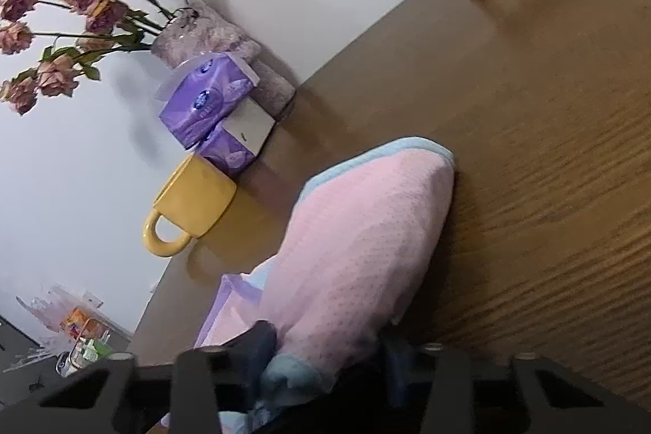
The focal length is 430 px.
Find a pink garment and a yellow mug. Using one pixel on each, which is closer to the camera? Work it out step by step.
Pink garment: at (349, 267), depth ~ 15.2 cm
Yellow mug: at (197, 192), depth ~ 52.5 cm
Comparison: 15.2 < 52.5
Answer: pink garment
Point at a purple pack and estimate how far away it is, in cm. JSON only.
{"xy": [204, 89], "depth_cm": 54.6}
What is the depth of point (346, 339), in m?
0.14
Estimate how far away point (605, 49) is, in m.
0.17
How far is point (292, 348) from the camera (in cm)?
13.2
